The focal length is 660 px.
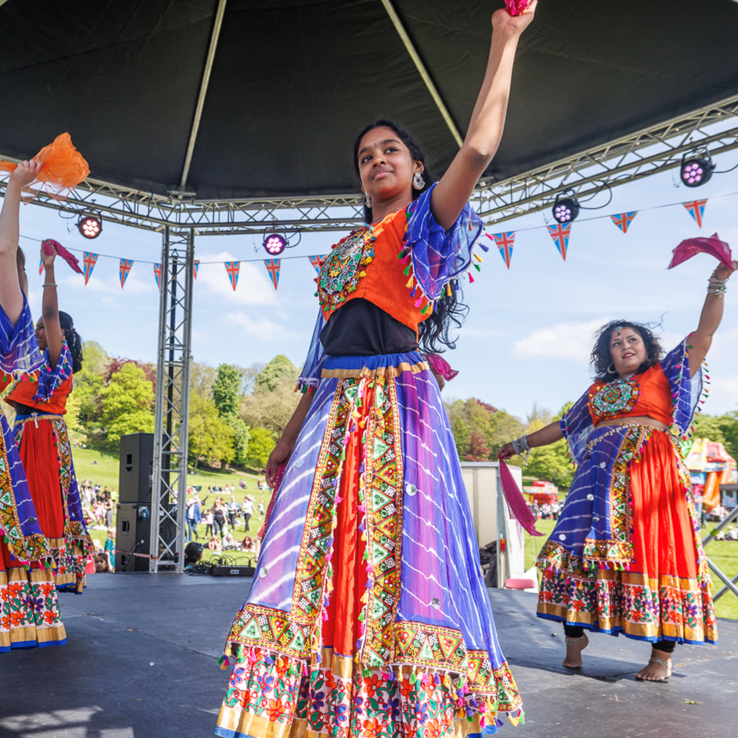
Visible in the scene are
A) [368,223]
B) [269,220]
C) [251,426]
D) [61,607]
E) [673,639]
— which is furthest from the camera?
[251,426]

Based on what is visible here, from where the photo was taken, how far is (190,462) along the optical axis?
3112 cm

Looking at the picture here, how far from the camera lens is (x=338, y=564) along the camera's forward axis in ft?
4.92

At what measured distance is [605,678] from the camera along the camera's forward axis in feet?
9.61

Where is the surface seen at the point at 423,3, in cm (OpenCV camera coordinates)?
(41, -271, 487)

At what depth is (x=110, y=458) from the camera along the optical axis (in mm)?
29912

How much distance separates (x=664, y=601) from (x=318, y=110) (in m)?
4.95

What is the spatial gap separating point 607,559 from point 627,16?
148 inches

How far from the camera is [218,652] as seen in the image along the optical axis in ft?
10.5

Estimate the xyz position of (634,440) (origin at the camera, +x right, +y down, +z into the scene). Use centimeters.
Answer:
(131, 35, 325)

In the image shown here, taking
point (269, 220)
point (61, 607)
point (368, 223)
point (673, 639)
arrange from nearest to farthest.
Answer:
point (368, 223) < point (673, 639) < point (61, 607) < point (269, 220)

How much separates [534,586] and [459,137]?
564 centimetres

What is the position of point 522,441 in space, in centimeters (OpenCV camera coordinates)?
(84, 40, 361)

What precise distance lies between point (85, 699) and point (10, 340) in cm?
127

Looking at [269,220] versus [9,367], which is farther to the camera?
[269,220]

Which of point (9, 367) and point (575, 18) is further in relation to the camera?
point (575, 18)

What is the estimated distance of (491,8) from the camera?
4.78 metres

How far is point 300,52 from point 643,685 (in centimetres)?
501

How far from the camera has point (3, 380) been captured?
2451 millimetres

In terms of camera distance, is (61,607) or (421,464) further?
(61,607)

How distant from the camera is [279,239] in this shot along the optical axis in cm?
750

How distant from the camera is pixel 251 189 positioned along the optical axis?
23.8 feet

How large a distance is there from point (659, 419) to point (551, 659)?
1.32 metres
